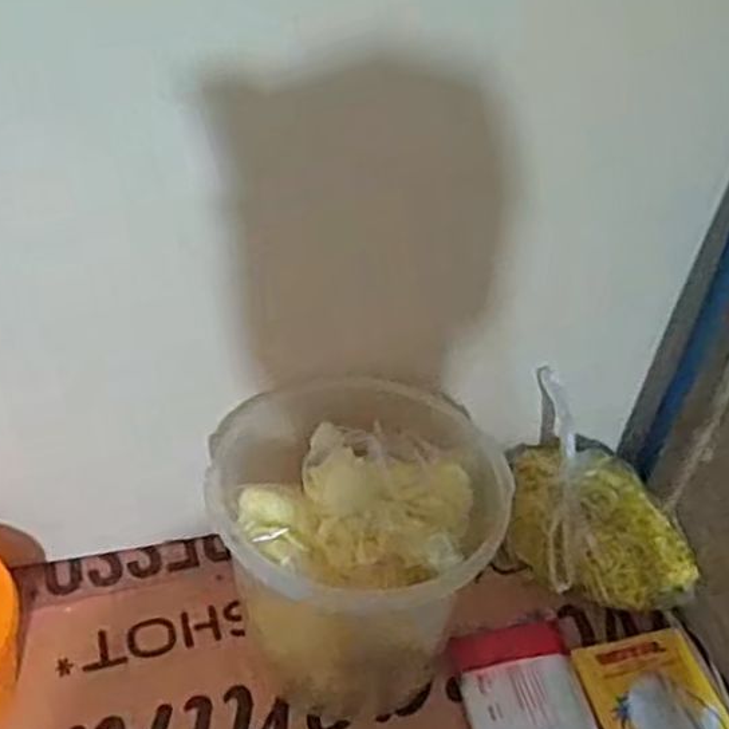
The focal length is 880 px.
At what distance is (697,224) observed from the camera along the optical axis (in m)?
0.88

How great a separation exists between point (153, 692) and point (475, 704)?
0.30 m

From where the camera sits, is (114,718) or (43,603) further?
(43,603)

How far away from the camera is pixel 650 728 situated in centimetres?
81.6

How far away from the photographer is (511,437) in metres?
1.01

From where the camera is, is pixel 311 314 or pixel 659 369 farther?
pixel 659 369

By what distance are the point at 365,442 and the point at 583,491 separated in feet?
0.86

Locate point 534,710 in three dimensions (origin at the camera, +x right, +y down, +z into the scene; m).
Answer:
(0.158, 0.323, 0.820)

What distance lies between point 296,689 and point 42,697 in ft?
0.77

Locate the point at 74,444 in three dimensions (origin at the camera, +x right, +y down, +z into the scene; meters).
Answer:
(-0.281, 0.077, 0.856)

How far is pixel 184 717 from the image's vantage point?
2.672ft

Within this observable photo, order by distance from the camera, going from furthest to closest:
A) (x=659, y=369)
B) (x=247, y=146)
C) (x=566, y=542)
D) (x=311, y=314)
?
(x=659, y=369) → (x=566, y=542) → (x=311, y=314) → (x=247, y=146)

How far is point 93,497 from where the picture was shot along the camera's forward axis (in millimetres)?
881

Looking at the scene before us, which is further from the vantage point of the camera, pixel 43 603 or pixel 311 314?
pixel 43 603

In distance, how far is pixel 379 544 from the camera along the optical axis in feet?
2.27

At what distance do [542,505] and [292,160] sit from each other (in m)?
0.43

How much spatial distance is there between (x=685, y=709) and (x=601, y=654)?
0.09 m

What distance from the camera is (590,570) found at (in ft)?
2.89

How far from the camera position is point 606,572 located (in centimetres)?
87.8

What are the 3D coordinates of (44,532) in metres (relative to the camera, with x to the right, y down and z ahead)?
(-0.321, 0.169, 0.888)

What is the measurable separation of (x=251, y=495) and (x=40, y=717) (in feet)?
1.02

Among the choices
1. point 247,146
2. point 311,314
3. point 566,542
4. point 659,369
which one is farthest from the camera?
point 659,369

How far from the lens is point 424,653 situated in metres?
0.83
